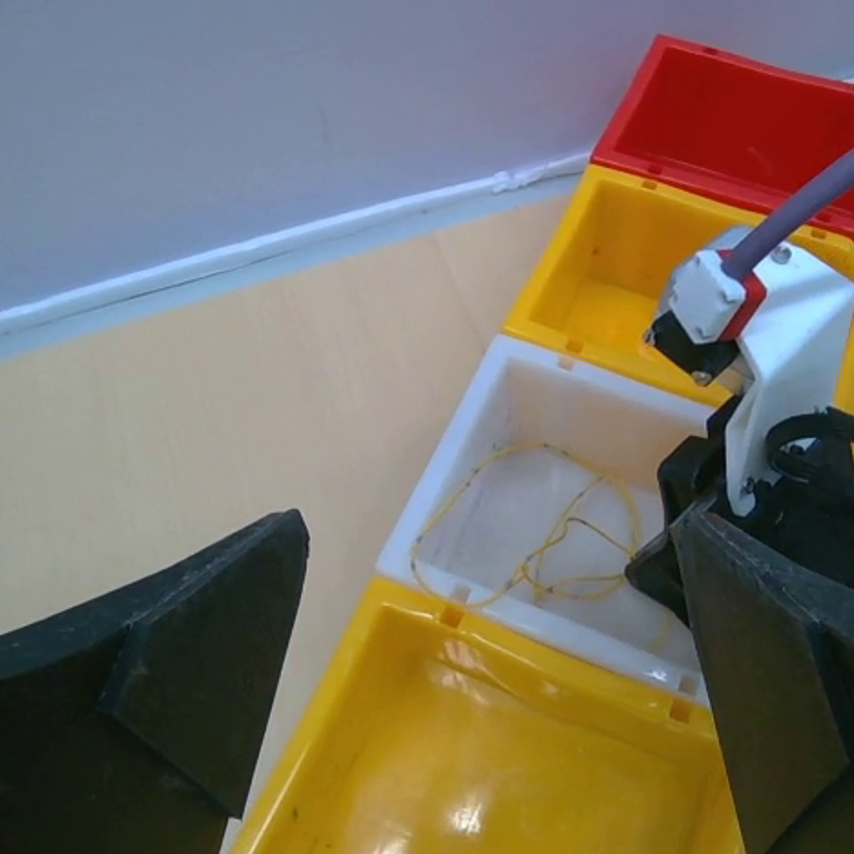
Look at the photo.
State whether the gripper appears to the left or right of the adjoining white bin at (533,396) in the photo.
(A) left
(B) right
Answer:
A
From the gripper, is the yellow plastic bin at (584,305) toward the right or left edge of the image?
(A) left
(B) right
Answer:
B
